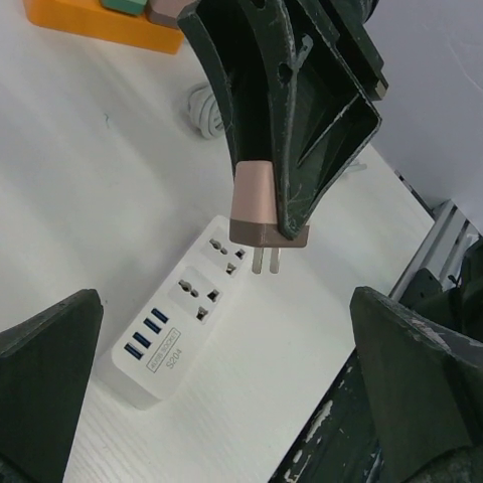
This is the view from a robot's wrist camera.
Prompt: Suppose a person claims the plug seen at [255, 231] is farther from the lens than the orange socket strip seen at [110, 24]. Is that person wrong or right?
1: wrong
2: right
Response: 1

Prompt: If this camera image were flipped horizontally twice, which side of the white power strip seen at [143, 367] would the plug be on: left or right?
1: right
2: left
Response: 1

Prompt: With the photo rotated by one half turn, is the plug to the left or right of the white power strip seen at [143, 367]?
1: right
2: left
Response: 2

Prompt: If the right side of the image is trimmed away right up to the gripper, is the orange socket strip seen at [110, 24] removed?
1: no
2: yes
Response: 1

